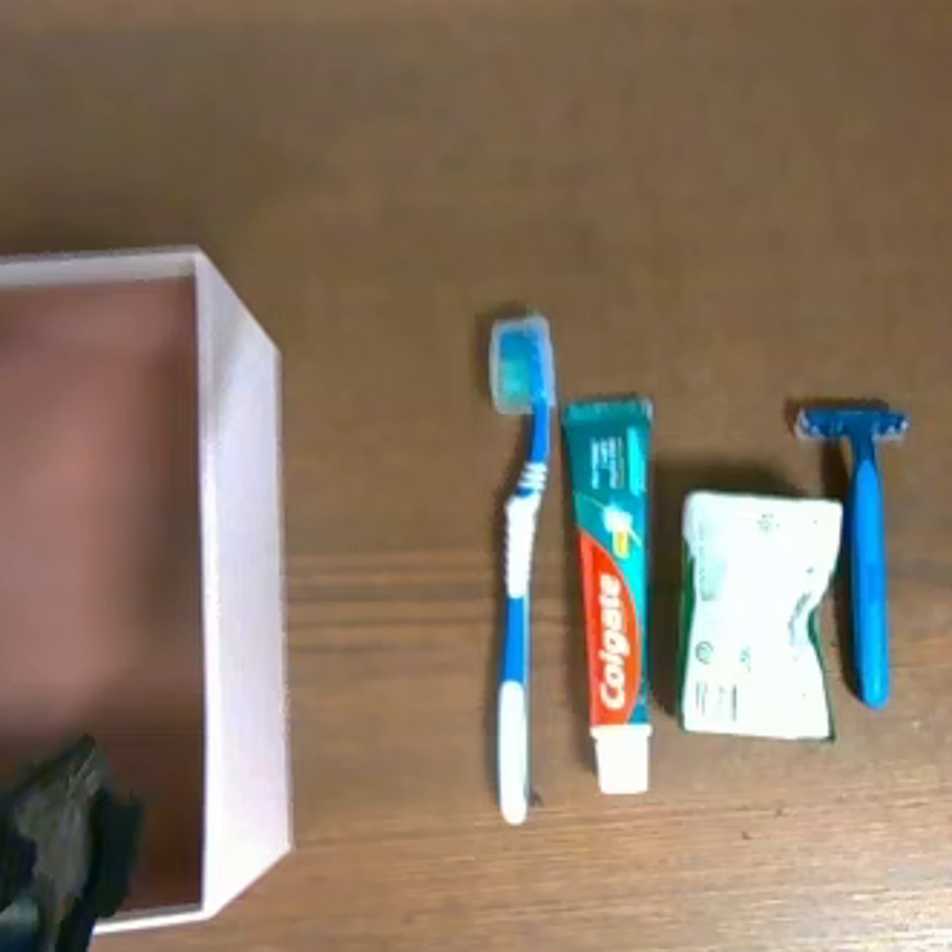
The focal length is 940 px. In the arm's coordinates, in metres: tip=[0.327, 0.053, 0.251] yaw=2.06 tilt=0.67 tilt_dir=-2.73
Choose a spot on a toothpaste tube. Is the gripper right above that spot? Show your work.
Toothpaste tube: pixel (608, 424)
Where the gripper would land: (518, 705)
Offset right in the picture ≈ 0.034 m
Offset up in the picture ≈ 0.106 m
Picture right, in the arm's axes = (cos(yaw), sin(yaw)) = (cos(2.06), sin(2.06)) = (-0.470, 0.883)
Picture up, in the arm's axes = (-sin(yaw), cos(yaw)) = (-0.883, -0.470)
Move = offset right × picture right + offset up × picture up = 0.034 × (-0.470, 0.883) + 0.106 × (-0.883, -0.470) = (-0.110, -0.020) m
Goal = tip + move = (0.327, 0.053) + (-0.110, -0.020) = (0.217, 0.033) m
Distance to move = √((-0.110)² + (-0.020)²) = 0.112 m
Lined up (within 0.02 m)? 0.112 ≥ 0.02, so no
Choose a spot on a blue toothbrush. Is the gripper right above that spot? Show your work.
Blue toothbrush: pixel (519, 335)
Where the gripper would land: (518, 705)
Offset right in the picture ≈ -0.002 m
Offset up in the picture ≈ 0.141 m
Picture right, in the arm's axes = (cos(yaw), sin(yaw)) = (cos(2.06), sin(2.06)) = (-0.470, 0.883)
Picture up, in the arm's axes = (-sin(yaw), cos(yaw)) = (-0.883, -0.470)
Move = offset right × picture right + offset up × picture up = -0.002 × (-0.470, 0.883) + 0.141 × (-0.883, -0.470) = (-0.124, -0.068) m
Goal = tip + move = (0.327, 0.053) + (-0.124, -0.068) = (0.203, -0.015) m
Distance to move = √((-0.124)² + (-0.068)²) = 0.141 m
Lined up (within 0.02 m)? 0.141 ≥ 0.02, so no
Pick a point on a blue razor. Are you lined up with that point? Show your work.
Blue razor: pixel (864, 424)
Where the gripper would land: (518, 705)
Offset right in the picture ≈ 0.134 m
Offset up in the picture ≈ 0.108 m
Picture right, in the arm's axes = (cos(yaw), sin(yaw)) = (cos(2.06), sin(2.06)) = (-0.470, 0.883)
Picture up, in the arm's axes = (-sin(yaw), cos(yaw)) = (-0.883, -0.470)
Move = offset right × picture right + offset up × picture up = 0.134 × (-0.470, 0.883) + 0.108 × (-0.883, -0.470) = (-0.158, 0.068) m
Goal = tip + move = (0.327, 0.053) + (-0.158, 0.068) = (0.169, 0.121) m
Distance to move = √((-0.158)² + 0.068²) = 0.172 m
Lined up (within 0.02 m)? 0.172 ≥ 0.02, so no
